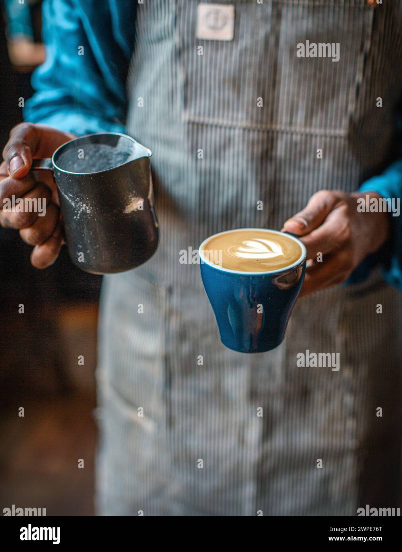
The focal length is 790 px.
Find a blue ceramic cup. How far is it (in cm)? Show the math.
Pixel: (253, 301)
Opposite edges: (222, 342), (297, 239)
Span in the image = √((297 - 222)² + (342 - 239)²) = 127 px
Physical span ≈ 10.2 cm
Distance from the camera = focal length × physical span / span in the image = 790 × 10.2 / 127 = 63.4 cm
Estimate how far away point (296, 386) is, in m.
0.917
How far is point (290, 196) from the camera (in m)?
0.810
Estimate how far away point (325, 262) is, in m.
0.723
